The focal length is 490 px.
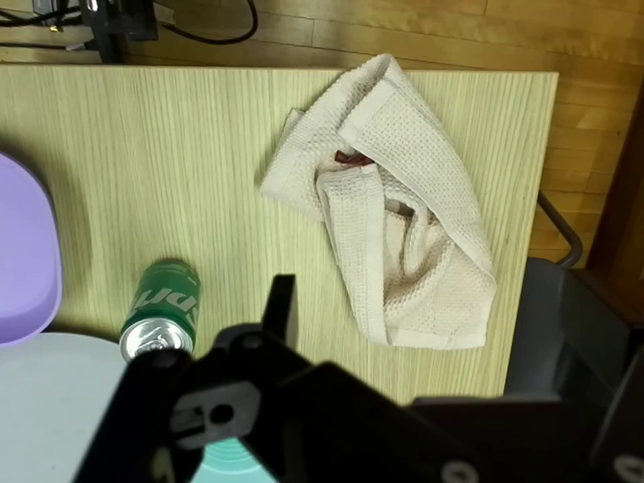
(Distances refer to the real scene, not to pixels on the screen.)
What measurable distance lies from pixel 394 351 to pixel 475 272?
5.07 inches

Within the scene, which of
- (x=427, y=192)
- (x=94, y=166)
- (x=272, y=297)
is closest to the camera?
(x=272, y=297)

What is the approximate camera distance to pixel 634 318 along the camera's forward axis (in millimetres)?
124

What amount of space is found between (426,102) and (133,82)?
269 millimetres

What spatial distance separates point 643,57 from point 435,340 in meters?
1.322

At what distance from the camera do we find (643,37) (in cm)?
137.5

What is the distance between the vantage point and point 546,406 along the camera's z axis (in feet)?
0.308

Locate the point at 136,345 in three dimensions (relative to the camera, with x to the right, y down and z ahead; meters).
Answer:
(-0.143, 0.081, 0.385)

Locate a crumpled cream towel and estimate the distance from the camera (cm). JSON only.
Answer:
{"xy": [433, 154], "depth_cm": 46.1}

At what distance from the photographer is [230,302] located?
1.642 feet

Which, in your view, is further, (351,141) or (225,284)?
(225,284)

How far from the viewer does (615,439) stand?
7.3 centimetres

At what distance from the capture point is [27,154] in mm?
417

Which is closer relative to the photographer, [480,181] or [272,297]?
[272,297]

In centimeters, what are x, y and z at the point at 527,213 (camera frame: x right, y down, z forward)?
(23.3, -3.2, 55.1)

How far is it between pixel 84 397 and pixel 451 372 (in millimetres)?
410

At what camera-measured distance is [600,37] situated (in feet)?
4.439

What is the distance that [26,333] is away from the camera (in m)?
0.445
